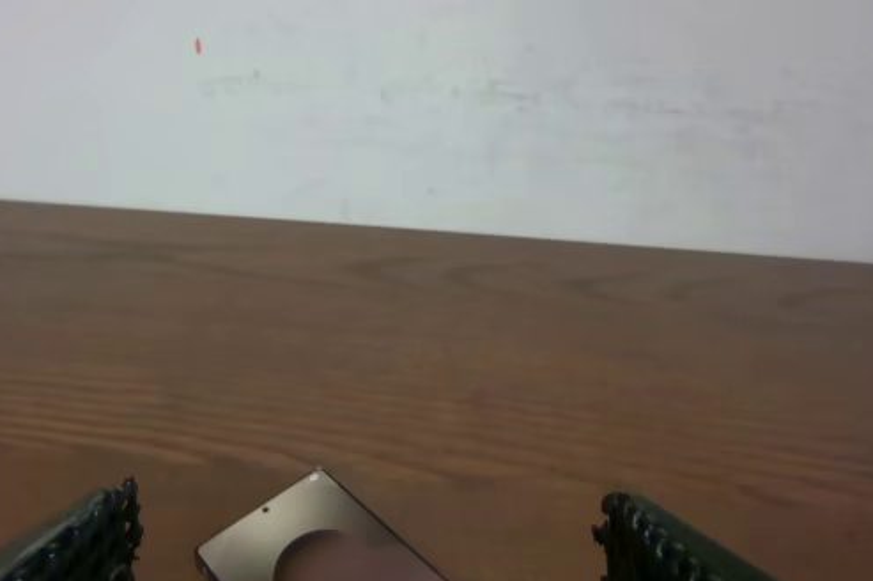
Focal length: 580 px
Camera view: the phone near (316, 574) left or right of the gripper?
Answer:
Left
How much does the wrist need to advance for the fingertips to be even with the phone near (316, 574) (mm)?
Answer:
Approx. 109 millimetres
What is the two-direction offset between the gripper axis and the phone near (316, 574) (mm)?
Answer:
Left 30 millimetres, down 142 millimetres
